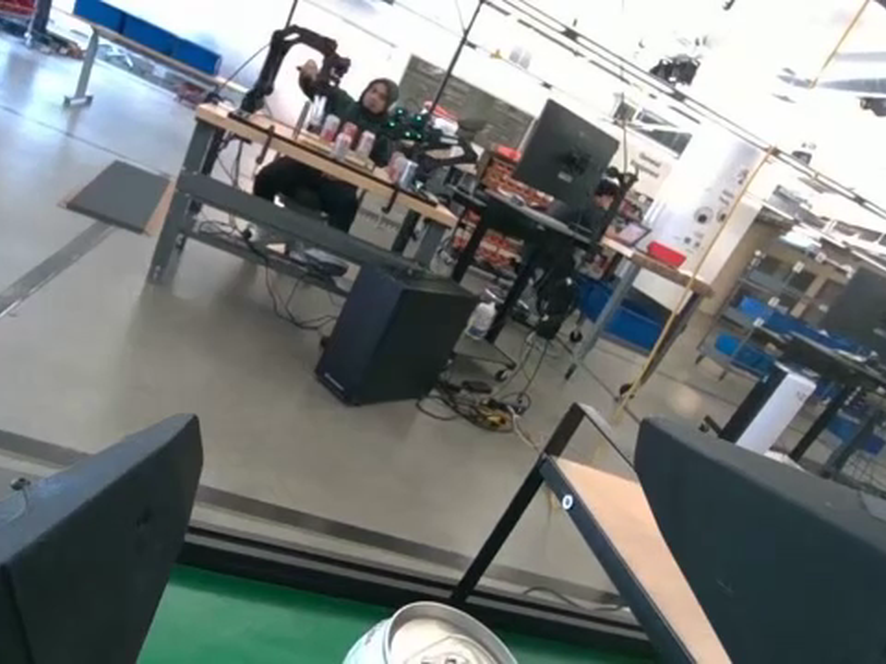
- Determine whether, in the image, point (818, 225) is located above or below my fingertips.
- Above
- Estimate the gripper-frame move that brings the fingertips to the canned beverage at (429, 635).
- Right 2.7 cm, down 23.8 cm, forward 18.1 cm
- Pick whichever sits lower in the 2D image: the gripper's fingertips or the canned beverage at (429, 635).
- The canned beverage at (429, 635)
